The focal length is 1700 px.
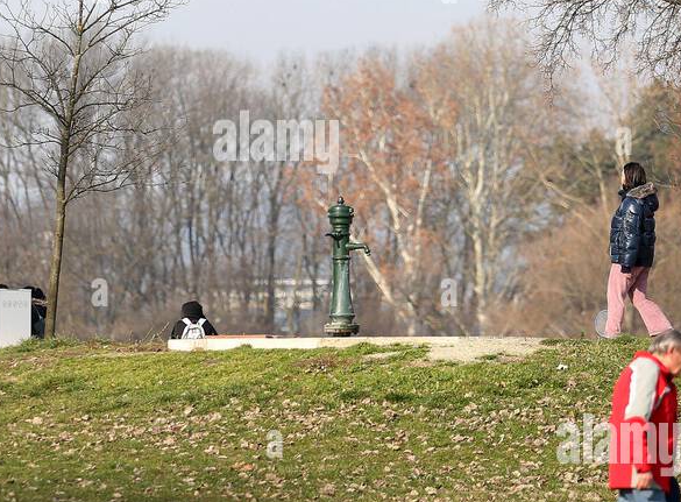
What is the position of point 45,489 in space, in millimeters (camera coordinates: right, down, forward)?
(-2602, 2108, 15017)

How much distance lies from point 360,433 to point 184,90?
179 ft

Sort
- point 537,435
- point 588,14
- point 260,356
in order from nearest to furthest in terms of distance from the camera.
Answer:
point 537,435 < point 260,356 < point 588,14

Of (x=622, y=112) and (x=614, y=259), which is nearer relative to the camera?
(x=614, y=259)

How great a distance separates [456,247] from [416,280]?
144 inches

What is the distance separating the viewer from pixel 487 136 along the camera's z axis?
66.2m

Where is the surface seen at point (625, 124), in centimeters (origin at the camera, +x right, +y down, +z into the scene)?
(1032, -460, 6198)

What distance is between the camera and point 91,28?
27.4m

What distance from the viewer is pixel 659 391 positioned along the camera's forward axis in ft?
31.4

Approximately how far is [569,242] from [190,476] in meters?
47.9

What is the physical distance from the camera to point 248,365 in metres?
19.0

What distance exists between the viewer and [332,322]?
20.6 metres

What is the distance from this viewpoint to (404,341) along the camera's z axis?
64.0ft

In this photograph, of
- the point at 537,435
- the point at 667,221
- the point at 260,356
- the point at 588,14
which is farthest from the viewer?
the point at 667,221

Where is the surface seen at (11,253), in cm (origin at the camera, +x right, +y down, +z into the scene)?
(-1324, 10, 6802)

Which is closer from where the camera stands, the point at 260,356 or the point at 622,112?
the point at 260,356

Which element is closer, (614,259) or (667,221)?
(614,259)

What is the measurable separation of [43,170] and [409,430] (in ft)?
174

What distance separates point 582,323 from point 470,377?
4455 cm

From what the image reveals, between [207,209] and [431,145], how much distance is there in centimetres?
1074

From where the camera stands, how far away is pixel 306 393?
17.8 meters

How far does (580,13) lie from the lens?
2361cm

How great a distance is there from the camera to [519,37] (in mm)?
65521
